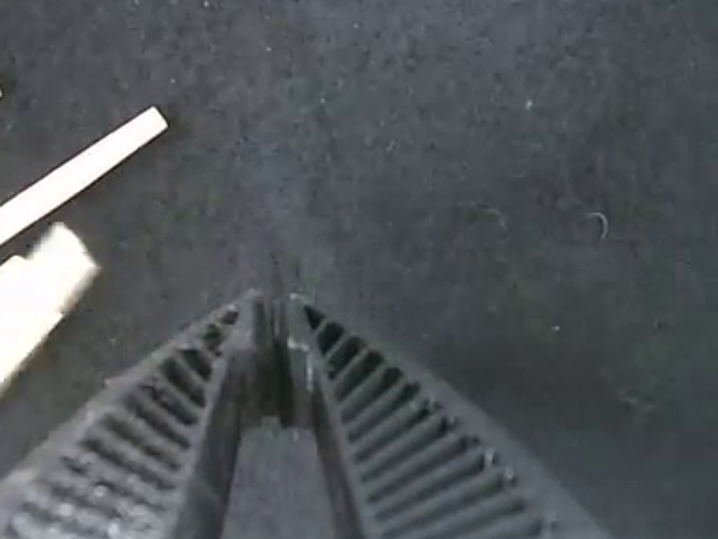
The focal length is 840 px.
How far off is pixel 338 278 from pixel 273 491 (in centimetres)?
3.9

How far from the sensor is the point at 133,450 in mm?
96

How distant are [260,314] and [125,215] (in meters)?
0.043

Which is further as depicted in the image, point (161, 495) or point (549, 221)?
point (549, 221)

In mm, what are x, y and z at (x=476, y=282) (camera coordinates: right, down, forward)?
(21, 2, 152)

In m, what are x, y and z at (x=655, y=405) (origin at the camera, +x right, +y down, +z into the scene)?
(0.051, 0.023, 0.148)

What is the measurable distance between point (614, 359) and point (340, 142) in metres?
0.062

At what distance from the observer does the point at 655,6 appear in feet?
0.500

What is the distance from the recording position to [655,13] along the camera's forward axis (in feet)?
0.500

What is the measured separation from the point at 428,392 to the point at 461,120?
6.4 centimetres

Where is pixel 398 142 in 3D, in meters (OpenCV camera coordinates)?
(0.007, -0.023, 0.154)

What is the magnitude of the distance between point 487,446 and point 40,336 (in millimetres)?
94

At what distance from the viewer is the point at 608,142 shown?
15.2 centimetres

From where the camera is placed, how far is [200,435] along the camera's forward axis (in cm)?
9.9

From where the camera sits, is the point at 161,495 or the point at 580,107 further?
the point at 580,107

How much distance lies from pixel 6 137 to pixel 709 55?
0.131 m

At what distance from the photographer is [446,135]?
15.4cm

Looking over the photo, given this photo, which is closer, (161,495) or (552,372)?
(161,495)

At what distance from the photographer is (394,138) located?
154 millimetres

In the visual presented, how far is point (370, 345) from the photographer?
11.6cm

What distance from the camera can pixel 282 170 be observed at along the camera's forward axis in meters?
0.155
